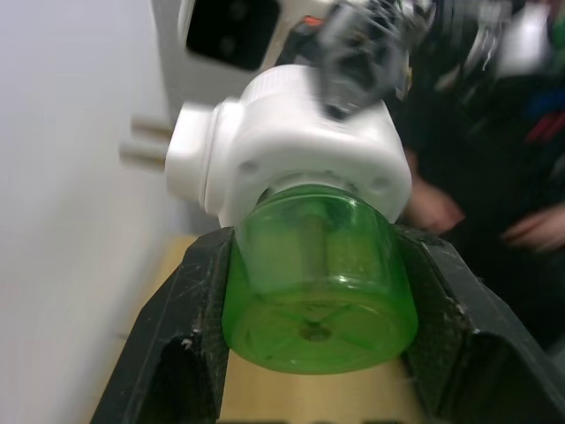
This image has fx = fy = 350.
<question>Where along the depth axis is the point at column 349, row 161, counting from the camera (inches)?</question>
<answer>3.6</answer>
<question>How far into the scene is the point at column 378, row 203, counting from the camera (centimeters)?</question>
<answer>10.2</answer>
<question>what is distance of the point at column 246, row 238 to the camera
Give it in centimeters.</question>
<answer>8.0</answer>
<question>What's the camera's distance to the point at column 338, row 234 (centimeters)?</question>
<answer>7.3</answer>
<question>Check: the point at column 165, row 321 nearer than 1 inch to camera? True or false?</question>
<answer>False.</answer>
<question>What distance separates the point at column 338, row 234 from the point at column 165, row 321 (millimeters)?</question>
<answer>37</answer>
